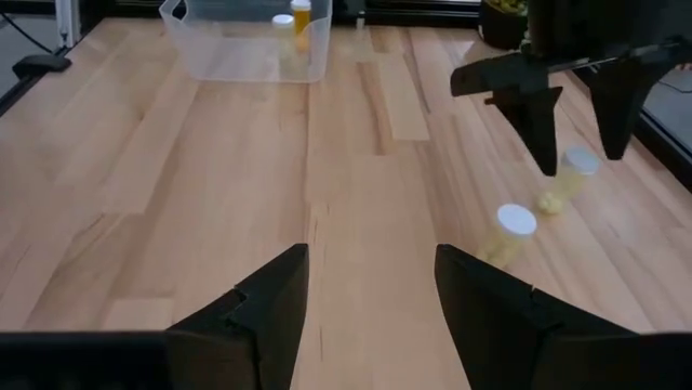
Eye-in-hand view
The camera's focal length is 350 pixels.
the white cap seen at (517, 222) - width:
2.7 centimetres
